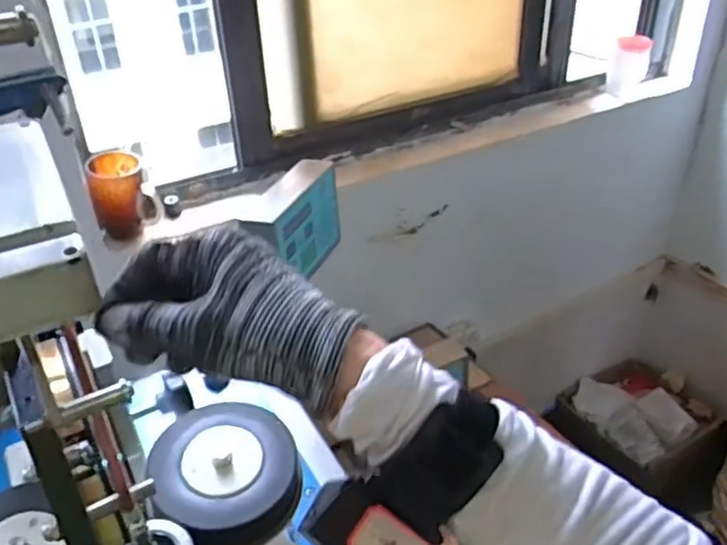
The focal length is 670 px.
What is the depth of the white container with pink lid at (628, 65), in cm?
149.2
